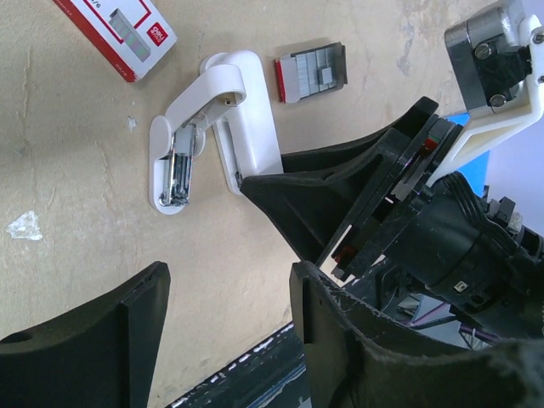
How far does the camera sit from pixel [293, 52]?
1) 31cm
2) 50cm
1
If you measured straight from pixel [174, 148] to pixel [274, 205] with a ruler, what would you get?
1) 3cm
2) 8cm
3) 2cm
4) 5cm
2
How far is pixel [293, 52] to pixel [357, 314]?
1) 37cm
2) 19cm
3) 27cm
3
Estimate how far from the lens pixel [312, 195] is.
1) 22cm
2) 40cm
1
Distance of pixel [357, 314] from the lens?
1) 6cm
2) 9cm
2
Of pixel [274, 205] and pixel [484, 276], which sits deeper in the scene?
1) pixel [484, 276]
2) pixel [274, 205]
2
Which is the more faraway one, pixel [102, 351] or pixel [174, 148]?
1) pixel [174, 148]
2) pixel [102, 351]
1
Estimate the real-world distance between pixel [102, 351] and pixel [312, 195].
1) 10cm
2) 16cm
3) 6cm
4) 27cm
2
